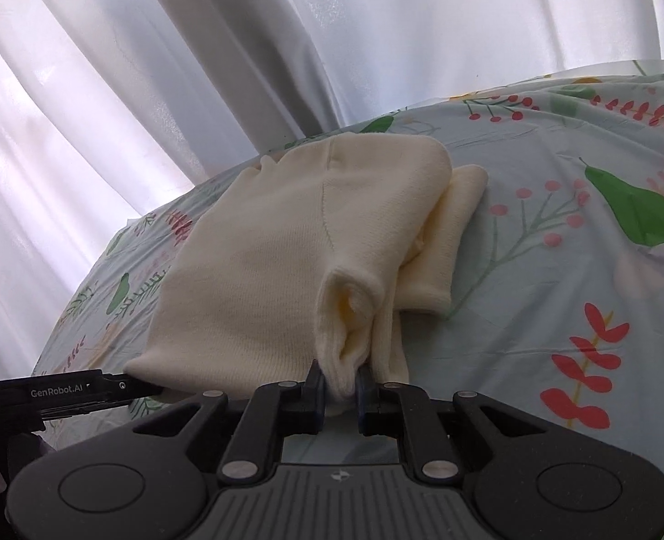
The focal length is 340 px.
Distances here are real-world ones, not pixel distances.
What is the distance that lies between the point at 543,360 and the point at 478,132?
233 millimetres

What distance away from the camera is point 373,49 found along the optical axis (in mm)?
391

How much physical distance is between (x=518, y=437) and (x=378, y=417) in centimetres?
3.9

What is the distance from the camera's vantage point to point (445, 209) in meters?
0.191

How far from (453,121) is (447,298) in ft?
0.778

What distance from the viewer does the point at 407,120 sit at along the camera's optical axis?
0.355 m

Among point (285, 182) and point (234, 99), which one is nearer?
point (285, 182)

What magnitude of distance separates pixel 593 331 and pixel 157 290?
1.375ft

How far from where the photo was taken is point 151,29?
361 mm

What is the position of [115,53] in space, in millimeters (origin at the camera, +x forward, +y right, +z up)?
(384, -349, 354)

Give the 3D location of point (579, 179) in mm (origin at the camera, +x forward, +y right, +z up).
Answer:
(186, 170, 66)

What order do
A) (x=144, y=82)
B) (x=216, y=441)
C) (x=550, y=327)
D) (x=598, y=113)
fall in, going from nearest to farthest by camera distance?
(x=216, y=441)
(x=550, y=327)
(x=598, y=113)
(x=144, y=82)

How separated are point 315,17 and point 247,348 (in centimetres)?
41.9

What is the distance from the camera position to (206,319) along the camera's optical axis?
20.6 cm

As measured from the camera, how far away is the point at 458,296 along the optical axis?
6.88 inches

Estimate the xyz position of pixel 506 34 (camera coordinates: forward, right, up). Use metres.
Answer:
(0.325, 0.223, 0.314)

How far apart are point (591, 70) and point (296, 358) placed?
0.487 m

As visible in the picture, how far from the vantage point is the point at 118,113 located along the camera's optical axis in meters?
0.500

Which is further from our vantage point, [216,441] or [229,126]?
[229,126]

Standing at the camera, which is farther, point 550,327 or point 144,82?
point 144,82

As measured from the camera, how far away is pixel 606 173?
17.7cm

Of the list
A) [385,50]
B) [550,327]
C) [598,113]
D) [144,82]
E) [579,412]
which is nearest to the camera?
[579,412]

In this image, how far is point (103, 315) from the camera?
431 mm
